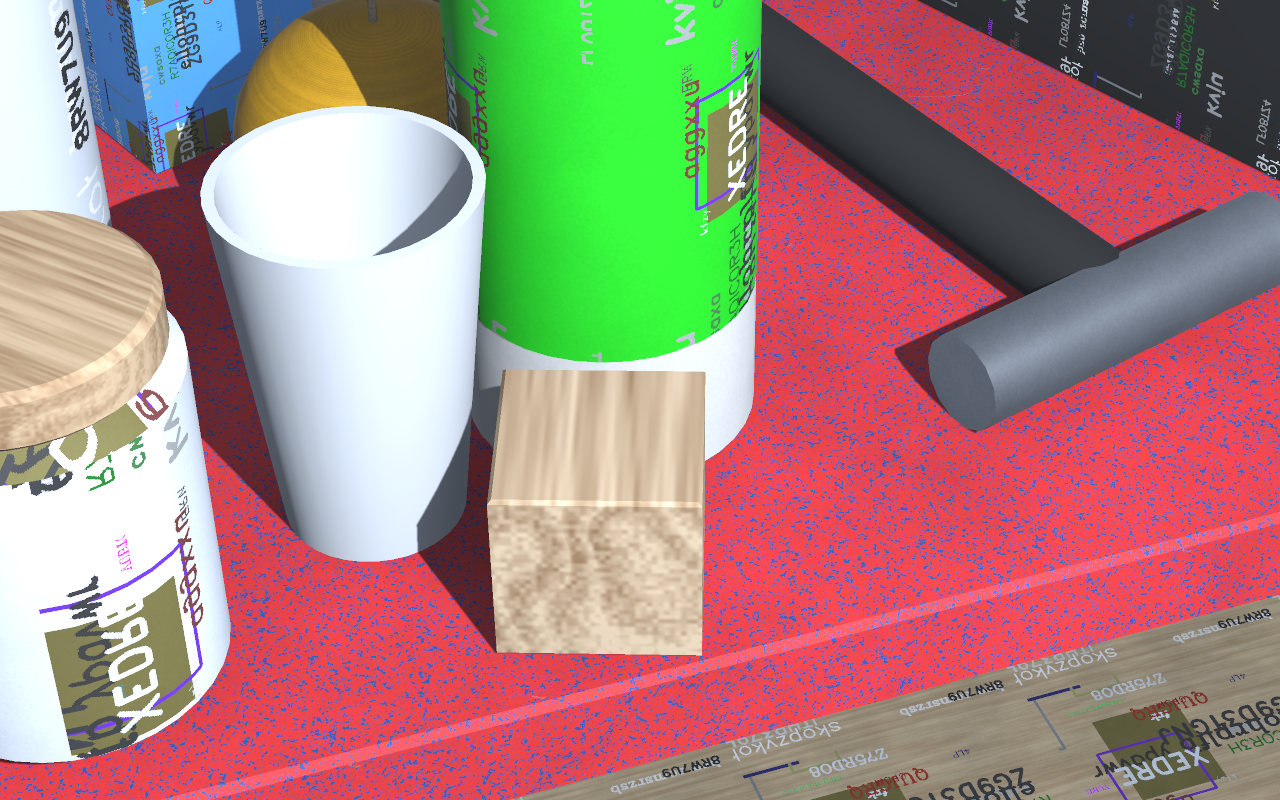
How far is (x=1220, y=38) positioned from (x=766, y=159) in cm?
13.7

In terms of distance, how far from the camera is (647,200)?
1.986ft

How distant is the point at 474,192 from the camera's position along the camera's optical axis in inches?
23.27

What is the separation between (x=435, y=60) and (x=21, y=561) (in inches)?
7.96

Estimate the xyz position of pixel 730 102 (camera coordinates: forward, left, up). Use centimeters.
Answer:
(60.4, -2.1, 6.9)

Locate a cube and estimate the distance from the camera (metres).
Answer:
(598, 512), 0.583 metres

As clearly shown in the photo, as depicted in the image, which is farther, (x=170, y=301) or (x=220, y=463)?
(x=170, y=301)

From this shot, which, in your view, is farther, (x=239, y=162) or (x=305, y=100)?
(x=305, y=100)

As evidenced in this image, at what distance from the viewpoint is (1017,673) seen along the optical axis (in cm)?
182.3

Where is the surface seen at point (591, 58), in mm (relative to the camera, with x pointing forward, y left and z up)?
(579, 11, 76)

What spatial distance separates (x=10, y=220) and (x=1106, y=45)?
0.36m

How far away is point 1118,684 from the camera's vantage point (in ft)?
5.95

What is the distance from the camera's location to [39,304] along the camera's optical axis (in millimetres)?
542

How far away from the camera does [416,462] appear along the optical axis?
619 mm

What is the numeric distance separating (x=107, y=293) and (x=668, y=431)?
0.13 meters

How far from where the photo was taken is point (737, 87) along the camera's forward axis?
604mm

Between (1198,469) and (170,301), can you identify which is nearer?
(1198,469)

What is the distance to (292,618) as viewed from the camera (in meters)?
0.62
